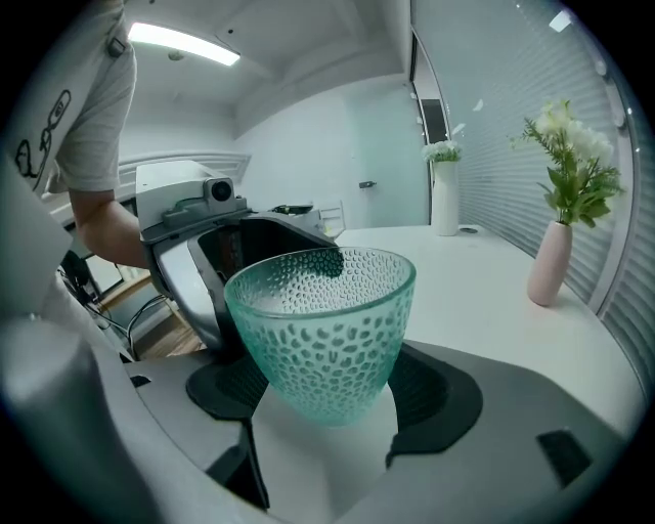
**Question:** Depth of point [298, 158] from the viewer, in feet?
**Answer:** 6.8ft

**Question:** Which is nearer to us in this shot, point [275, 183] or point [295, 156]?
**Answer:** point [295, 156]

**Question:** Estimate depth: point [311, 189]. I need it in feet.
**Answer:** 7.3ft

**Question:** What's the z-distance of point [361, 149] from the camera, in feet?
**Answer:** 5.7ft

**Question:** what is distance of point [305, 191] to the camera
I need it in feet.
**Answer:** 7.5ft

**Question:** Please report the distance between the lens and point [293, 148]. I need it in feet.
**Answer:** 6.6ft

